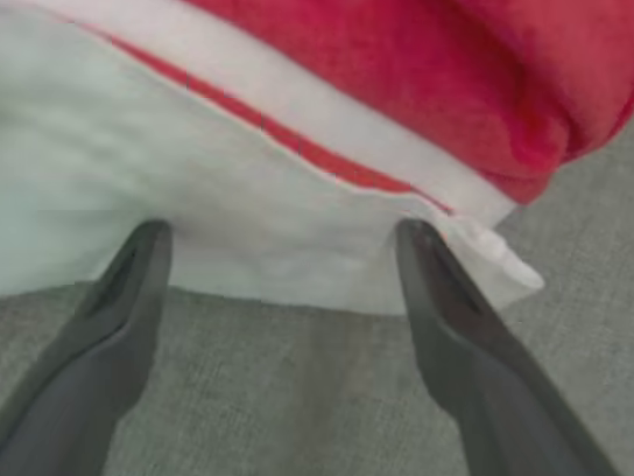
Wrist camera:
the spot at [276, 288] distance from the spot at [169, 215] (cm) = 3.2
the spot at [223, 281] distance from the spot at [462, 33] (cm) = 6.8
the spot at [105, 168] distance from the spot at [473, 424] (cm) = 6.8
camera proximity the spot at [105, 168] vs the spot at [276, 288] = spot at [105, 168]
